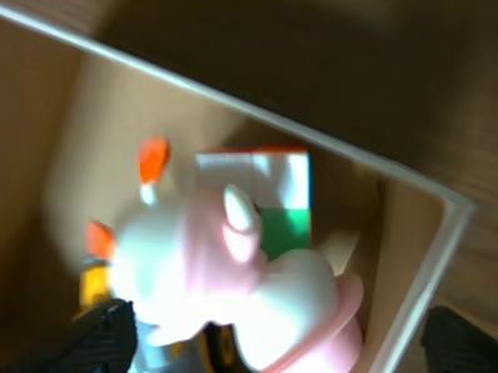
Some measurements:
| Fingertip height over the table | 0.139m |
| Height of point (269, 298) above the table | 0.080m |
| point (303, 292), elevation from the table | 0.078m |
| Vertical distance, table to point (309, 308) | 0.081m |
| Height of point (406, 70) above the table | 0.000m |
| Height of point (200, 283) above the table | 0.091m |
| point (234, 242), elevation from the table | 0.081m |
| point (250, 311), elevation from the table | 0.081m |
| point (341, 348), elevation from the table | 0.080m |
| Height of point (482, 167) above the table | 0.000m |
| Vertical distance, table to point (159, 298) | 0.093m |
